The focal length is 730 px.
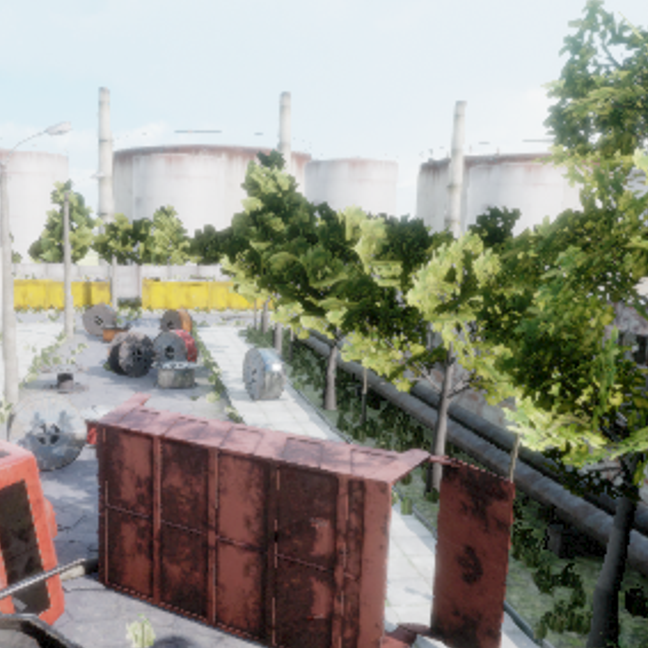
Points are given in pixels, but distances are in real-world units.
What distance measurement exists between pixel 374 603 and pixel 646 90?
26.9ft

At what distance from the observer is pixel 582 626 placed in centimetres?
1254

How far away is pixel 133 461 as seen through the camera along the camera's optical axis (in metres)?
12.2

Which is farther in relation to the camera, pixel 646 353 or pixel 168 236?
pixel 168 236

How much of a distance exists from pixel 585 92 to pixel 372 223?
1350 cm

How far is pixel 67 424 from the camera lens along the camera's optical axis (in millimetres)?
19243

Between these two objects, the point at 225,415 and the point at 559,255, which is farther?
the point at 225,415

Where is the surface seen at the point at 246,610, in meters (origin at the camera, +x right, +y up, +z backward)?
(-1.29, -4.63, -11.42)

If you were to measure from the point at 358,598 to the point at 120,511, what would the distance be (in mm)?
4596

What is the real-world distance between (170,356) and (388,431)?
1295 centimetres

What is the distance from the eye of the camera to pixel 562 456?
11034 mm

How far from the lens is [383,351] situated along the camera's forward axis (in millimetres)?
18454

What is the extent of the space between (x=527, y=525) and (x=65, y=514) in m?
10.7

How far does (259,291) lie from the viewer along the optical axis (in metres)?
37.3

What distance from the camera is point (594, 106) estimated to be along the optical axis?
1079 centimetres

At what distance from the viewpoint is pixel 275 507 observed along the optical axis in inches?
431

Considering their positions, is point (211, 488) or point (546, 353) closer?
point (546, 353)

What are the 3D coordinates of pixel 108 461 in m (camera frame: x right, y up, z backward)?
(-3.87, -2.47, -12.49)

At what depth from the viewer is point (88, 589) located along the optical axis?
1269cm

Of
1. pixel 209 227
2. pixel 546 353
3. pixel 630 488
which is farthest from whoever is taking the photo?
pixel 209 227

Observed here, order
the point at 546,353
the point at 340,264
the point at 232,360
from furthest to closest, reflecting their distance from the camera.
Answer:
the point at 232,360 > the point at 340,264 > the point at 546,353

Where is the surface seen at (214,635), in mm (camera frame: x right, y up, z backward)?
(-1835, -5128, -11528)

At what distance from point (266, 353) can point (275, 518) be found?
59.3 ft
